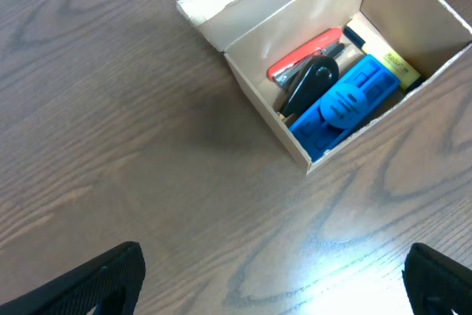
**Question:** Assuming grippers parked at each side edge of the image and the closer one picks things up, will the right gripper pick up the blue magnetic whiteboard duster?
**Answer:** Yes

**Question:** Should someone behind the camera, looking the same way, grab the blue magnetic whiteboard duster with their right or left hand if they want to reach across their body?
**Answer:** Left

